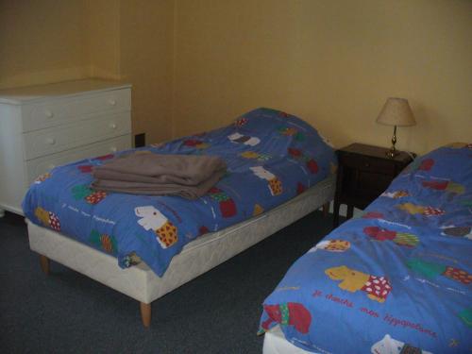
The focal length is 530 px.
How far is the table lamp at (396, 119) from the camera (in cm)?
336.7
